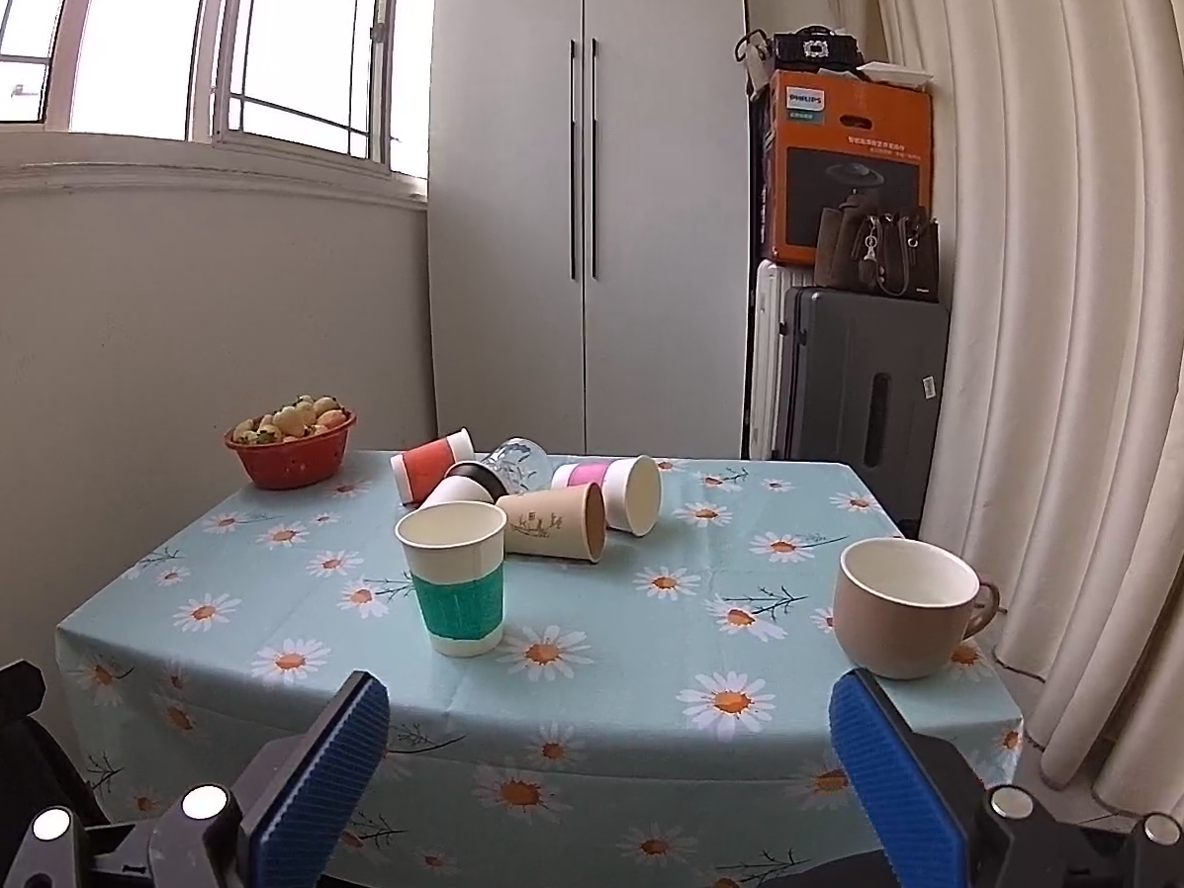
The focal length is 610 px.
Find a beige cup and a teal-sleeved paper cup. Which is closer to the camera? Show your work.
Beige cup: pixel (872, 600), depth ≈ 34.5 cm
Teal-sleeved paper cup: pixel (450, 542), depth ≈ 40.3 cm
Depths: 34.5 < 40.3
Answer: beige cup
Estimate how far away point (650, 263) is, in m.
1.730
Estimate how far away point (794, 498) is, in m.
0.669
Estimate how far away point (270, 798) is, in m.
0.070
